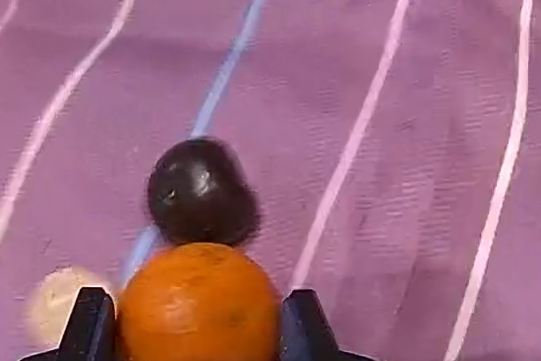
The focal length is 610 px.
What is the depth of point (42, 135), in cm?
18.0
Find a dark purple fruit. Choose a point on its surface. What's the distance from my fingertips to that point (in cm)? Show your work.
Where the fingertips would meet: at (193, 316), depth ≈ 12.9 cm
Dark purple fruit: at (200, 201), depth ≈ 14.0 cm
Forward = object depth − fingertip depth = 14.0 − 12.9 = 1.1 cm
Right of the fingertips ≈ 0.2 cm
Down from the fingertips ≈ -2.5 cm
Straight-line distance = √(forward² + right² + down²) = √(1.1² + 0.2² + (-2.5)²) = 2.7 cm
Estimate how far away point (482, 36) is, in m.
0.157
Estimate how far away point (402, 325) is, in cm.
12.9
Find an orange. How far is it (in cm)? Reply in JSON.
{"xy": [200, 312], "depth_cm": 11.4}
